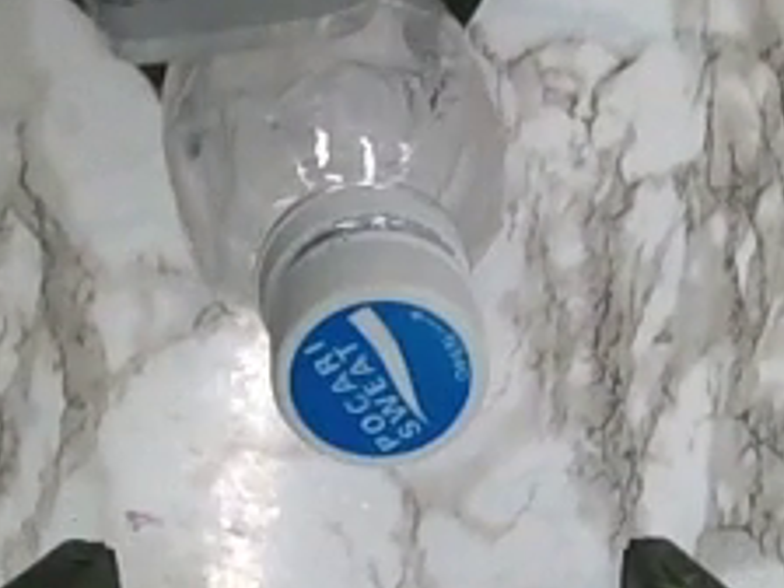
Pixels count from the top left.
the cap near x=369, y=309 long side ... 39 mm
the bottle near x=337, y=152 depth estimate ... 205 mm
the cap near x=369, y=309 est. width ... 27 mm
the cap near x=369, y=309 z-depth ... 180 mm
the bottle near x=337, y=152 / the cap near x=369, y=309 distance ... 36 mm
